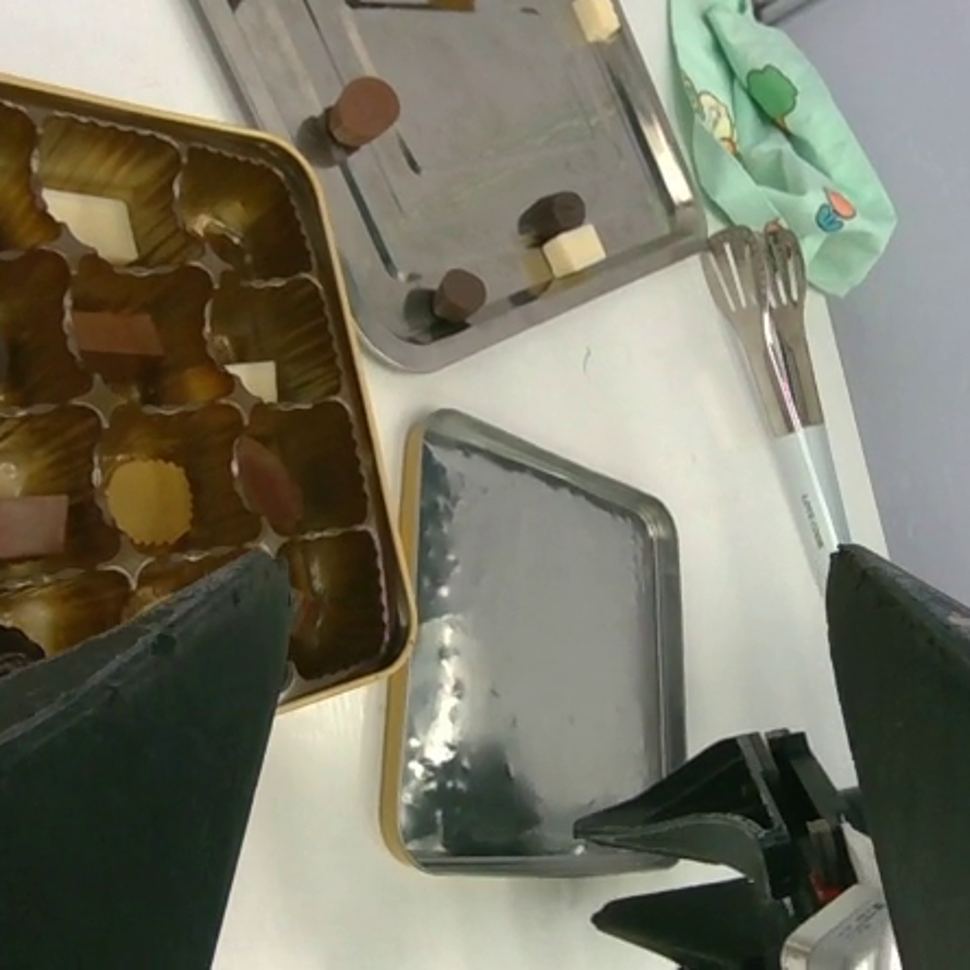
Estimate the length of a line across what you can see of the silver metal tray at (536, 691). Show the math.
Physical span ~ 18.8 cm
Opposite edges: (528, 874), (553, 458)
Span in the image = sqrt((553 - 528)**2 + (874 - 458)**2) = 417 px
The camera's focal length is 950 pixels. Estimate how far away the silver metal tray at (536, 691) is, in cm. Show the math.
Depth = focal length * physical span / span in the image = 950 * 18.8 / 417 = 42.8 cm
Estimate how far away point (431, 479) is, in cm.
40.1
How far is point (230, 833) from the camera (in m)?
0.120
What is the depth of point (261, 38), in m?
0.392
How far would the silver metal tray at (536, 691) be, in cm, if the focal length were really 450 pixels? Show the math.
Depth = focal length * physical span / span in the image = 450 * 18.8 / 417 = 20.3 cm
